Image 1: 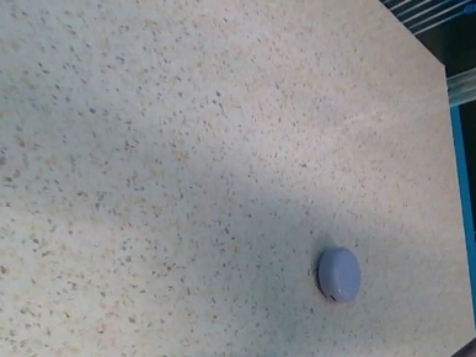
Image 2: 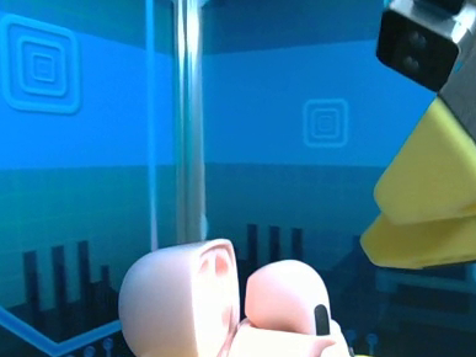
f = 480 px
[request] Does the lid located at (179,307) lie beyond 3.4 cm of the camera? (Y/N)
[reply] Y
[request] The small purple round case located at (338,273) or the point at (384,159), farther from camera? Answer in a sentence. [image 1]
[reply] The point at (384,159), it's more distant.
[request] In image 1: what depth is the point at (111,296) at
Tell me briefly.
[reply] About 27.3 cm from the camera.
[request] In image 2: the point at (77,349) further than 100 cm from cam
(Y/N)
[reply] N
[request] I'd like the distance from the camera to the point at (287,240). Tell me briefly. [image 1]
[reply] Estimated at 39.2 cm.
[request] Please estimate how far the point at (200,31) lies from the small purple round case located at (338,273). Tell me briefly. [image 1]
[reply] approx 22.6 cm
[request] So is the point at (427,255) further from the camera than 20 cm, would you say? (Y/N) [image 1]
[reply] Y
